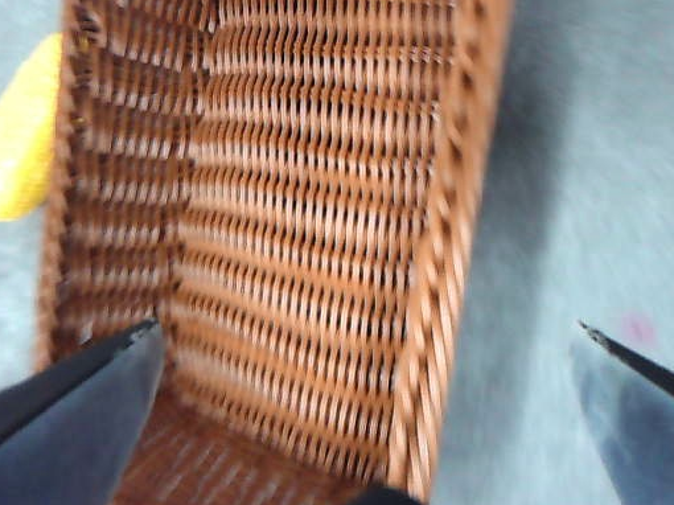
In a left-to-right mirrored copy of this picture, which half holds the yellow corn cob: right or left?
Right
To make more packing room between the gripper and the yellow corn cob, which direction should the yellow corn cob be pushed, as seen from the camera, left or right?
Left
